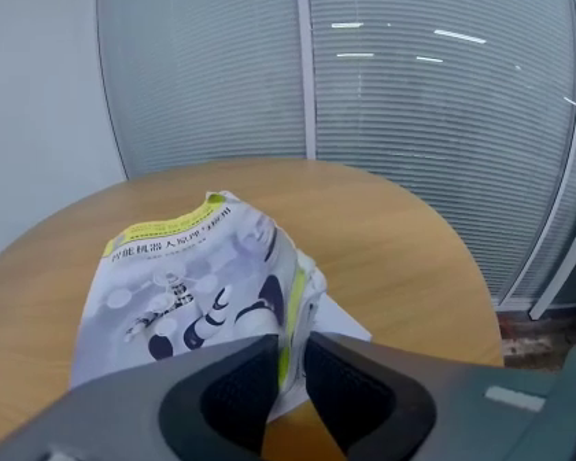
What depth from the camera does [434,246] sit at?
0.696 feet

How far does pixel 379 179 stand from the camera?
1.433 ft

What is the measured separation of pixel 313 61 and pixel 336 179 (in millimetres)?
481

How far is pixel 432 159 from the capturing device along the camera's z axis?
63.4 centimetres

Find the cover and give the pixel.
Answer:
(185, 284)

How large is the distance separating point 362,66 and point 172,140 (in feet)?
2.805

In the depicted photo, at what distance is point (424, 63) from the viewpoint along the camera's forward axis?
49.1 cm

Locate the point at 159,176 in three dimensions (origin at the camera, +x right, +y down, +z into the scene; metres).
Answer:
(-0.410, -0.175, 0.595)

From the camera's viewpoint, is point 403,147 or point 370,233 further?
point 403,147

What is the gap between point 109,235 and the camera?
27.5 cm

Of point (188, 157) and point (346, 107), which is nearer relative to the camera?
point (346, 107)

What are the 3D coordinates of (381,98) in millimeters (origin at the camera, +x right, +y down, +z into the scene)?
(311, -445, 590)

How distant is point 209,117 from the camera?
772mm

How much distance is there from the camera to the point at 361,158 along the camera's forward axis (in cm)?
71.0

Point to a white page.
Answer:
(342, 328)

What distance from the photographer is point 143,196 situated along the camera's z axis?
0.422 meters

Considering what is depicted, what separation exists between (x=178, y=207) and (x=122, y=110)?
3.395 ft

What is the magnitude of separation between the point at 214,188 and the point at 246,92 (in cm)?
51.0

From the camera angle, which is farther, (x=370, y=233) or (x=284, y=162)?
(x=284, y=162)
